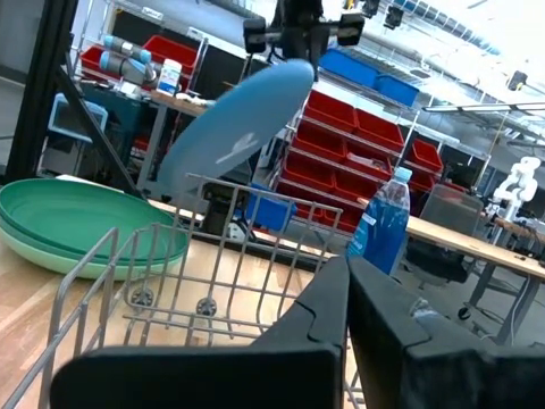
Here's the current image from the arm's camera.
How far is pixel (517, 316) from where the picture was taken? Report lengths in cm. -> It's roughly 268.8 centimeters from the lens.
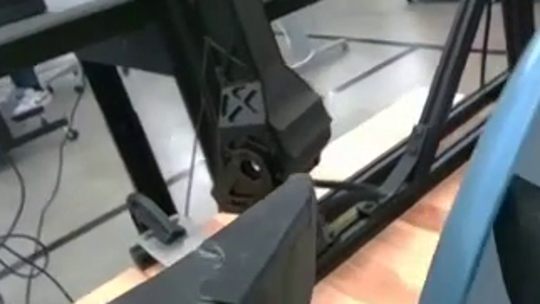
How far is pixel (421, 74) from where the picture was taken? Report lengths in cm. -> It's roughly 288.1 centimeters from the lens.
